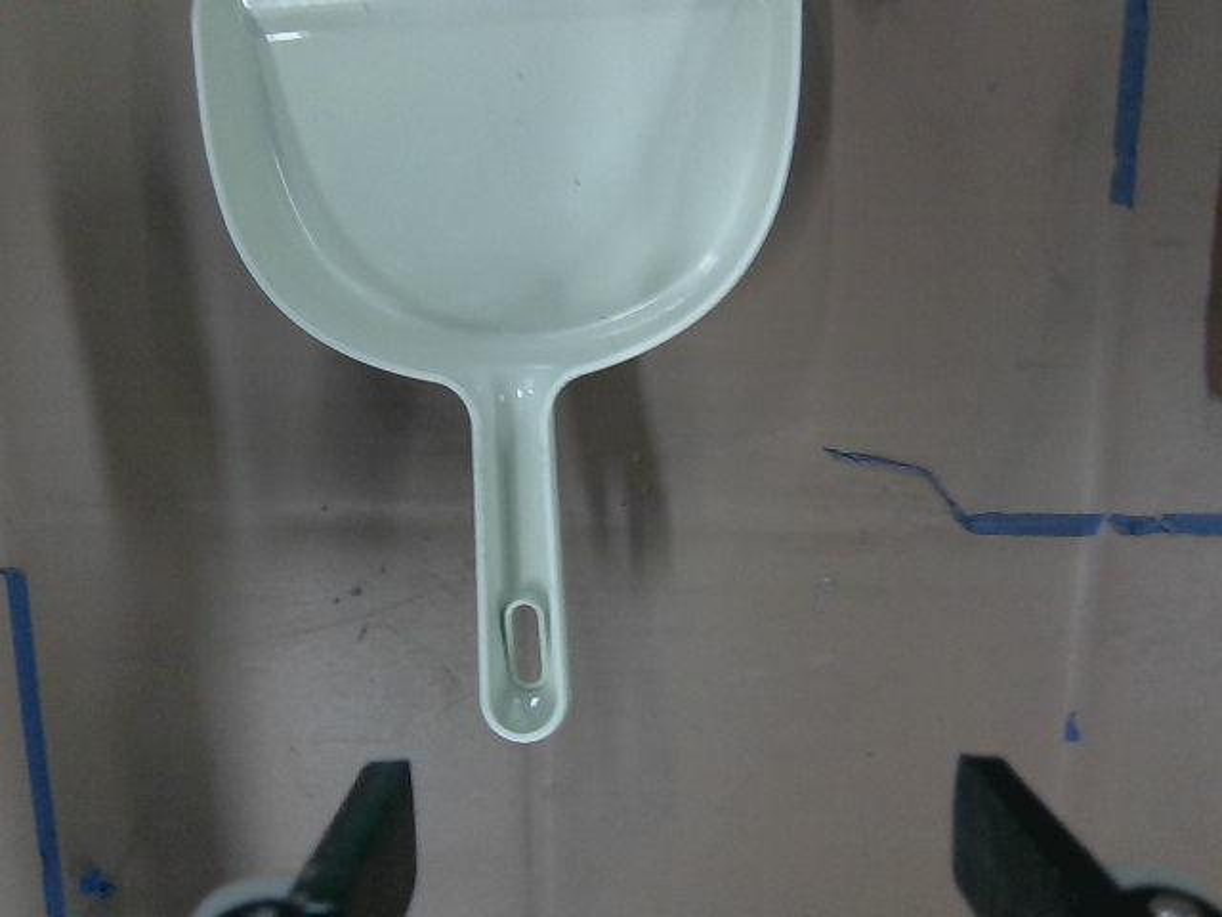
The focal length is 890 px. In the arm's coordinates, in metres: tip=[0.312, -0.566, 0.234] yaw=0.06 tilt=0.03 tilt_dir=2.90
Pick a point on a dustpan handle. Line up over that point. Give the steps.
Dustpan handle: at (520, 593)
Spot straight below the gripper: (661, 534)
Gap right in the picture: about -0.052 m
Gap up in the picture: about -0.006 m
Picture right, in the arm's axes = (cos(yaw), sin(yaw)) = (cos(0.06), sin(0.06)) = (0.998, 0.060)
Picture up, in the arm's axes = (-sin(yaw), cos(yaw)) = (-0.060, 0.998)
Move = gap right * picture right + gap up * picture up = -0.052 * (0.998, 0.060) + (-0.006) * (-0.060, 0.998) = (-0.052, -0.009) m
Target = tip + move = (0.312, -0.566) + (-0.052, -0.009) = (0.260, -0.575) m
Distance to move = sqrt((-0.052)^2 + (-0.009)^2) = 0.053 m
Lined up before the move (within 0.02 m)? 0.053 >= 0.02, so no
